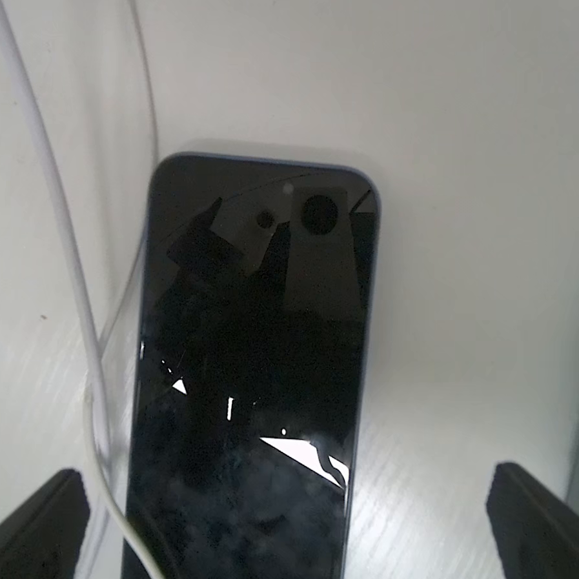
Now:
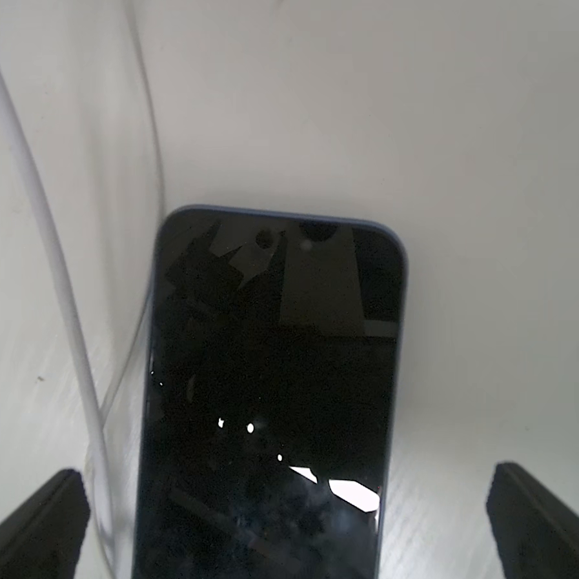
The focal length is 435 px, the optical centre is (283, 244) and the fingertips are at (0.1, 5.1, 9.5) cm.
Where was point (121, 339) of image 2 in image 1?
[117, 280]
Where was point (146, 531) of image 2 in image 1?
[140, 456]
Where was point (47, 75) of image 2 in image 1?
[49, 35]
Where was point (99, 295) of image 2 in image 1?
[97, 241]
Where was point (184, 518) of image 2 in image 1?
[175, 440]
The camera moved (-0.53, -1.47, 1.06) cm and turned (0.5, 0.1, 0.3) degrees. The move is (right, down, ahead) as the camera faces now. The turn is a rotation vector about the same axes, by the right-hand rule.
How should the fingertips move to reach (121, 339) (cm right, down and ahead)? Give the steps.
In image 1: (117, 280)
Lens distortion: small
Corrected for the turn = (117, 280) rotated by (-0.5, -0.1, -0.3) degrees = (116, 285)
Shift in y = 285 - 339 = -54 px
Pixels from centre = 285 - 244 = 41 px
Depth = (focal length * move down - pixels from centre * move ahead) / shift = (435 * (-1.47) - 41 * 1.06) / (-54) = (-639.45 - 43.46) / (-54) = -682.91 / (-54) = 12.6 cm
Right of the camera: about -4.7 cm
Down from the camera: about 2.6 cm
Offset = (right, down, depth) - fingertips = (-4.7, 2.6, 12.6) - (0.1, 5.1, 9.5) = (-4.8, -2.5, 3.1) cm
Between the fingers? no
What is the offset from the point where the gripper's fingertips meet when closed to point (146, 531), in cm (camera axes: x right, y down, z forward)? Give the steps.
In image 1: (140, 456)
Lens distortion: small
Corrected for the turn = (140, 456) rotated by (-0.5, -0.1, -0.3) degrees = (140, 462)
Shift in y = 462 - 531 = -69 px
Pixels from centre = 462 - 244 = 218 px
Depth = (focal length * move down - pixels from centre * move ahead) / shift = (435 * (-1.47) - 218 * 1.06) / (-69) = (-639.45 - 231.08) / (-69) = -870.53 / (-69) = 12.6 cm
Right of the camera: about -4.0 cm
Down from the camera: about 7.8 cm
Offset = (right, down, depth) - fingertips = (-4.0, 7.8, 12.6) - (0.1, 5.1, 9.5) = (-4.1, 2.7, 3.1) cm
Between the fingers? no
